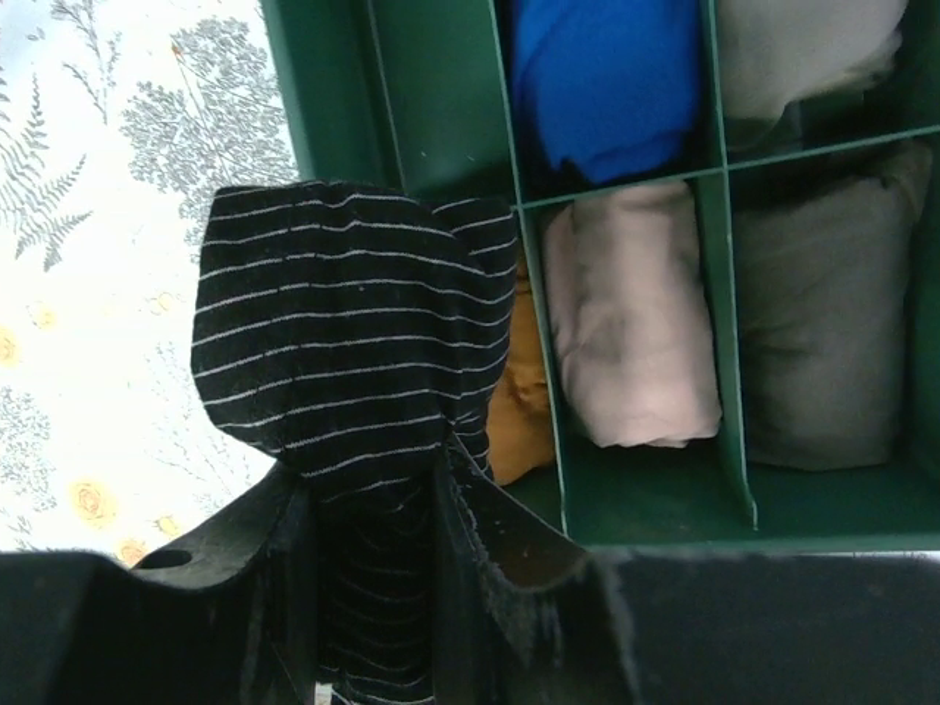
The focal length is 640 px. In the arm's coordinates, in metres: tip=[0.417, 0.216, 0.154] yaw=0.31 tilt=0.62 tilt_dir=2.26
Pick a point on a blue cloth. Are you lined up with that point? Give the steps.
Blue cloth: pixel (605, 72)
Where the gripper would land if lowered straight down: (466, 304)
Offset right in the picture ≈ 0.049 m
Offset up in the picture ≈ 0.086 m
Picture right, in the arm's axes = (cos(yaw), sin(yaw)) = (cos(0.31), sin(0.31)) = (0.952, 0.305)
Picture up, in the arm's axes = (-sin(yaw), cos(yaw)) = (-0.305, 0.952)
Move = offset right × picture right + offset up × picture up = 0.049 × (0.952, 0.305) + 0.086 × (-0.305, 0.952) = (0.020, 0.097) m
Target = tip + move = (0.417, 0.216) + (0.020, 0.097) = (0.437, 0.313) m
Length of the move = √(0.020² + 0.097²) = 0.099 m
Lined up (within 0.02 m)? 0.099 ≥ 0.02, so no
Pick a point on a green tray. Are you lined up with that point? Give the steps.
Green tray: pixel (389, 65)
Where the gripper would land if lowered straight down: (466, 304)
Offset right in the picture ≈ -0.032 m
Offset up in the picture ≈ 0.100 m
Picture right, in the arm's axes = (cos(yaw), sin(yaw)) = (cos(0.31), sin(0.31)) = (0.952, 0.305)
Picture up, in the arm's axes = (-sin(yaw), cos(yaw)) = (-0.305, 0.952)
Move = offset right × picture right + offset up × picture up = -0.032 × (0.952, 0.305) + 0.100 × (-0.305, 0.952) = (-0.061, 0.085) m
Target = tip + move = (0.417, 0.216) + (-0.061, 0.085) = (0.356, 0.301) m
Length of the move = √((-0.061)² + 0.085²) = 0.105 m
Lined up (within 0.02 m)? 0.105 ≥ 0.02, so no
